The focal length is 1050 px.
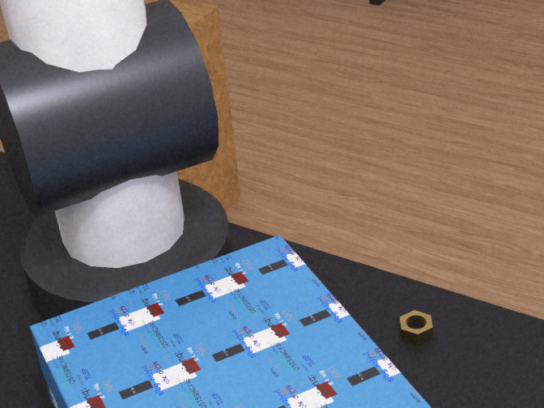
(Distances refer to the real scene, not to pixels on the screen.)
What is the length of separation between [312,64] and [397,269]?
882 millimetres

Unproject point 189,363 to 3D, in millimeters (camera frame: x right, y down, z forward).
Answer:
(-43, 84, 556)

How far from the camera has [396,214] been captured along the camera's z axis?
217.4 cm

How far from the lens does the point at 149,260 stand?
0.675m

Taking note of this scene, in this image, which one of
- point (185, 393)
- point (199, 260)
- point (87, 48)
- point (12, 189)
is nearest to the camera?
point (185, 393)

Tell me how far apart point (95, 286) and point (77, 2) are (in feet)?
0.590

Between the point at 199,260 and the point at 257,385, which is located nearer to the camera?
the point at 257,385

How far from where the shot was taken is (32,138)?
23.06 inches

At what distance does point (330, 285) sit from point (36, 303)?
7.59 inches

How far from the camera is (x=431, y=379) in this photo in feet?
2.020

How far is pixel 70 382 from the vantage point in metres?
0.552

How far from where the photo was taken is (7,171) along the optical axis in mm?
843

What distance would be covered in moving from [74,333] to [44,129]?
0.374 feet

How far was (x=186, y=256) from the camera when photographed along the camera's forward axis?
675 millimetres

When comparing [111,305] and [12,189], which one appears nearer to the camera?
[111,305]

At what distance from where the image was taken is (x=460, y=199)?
2.197 metres

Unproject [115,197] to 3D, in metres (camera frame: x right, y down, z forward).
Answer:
(-0.095, -0.004, 0.641)
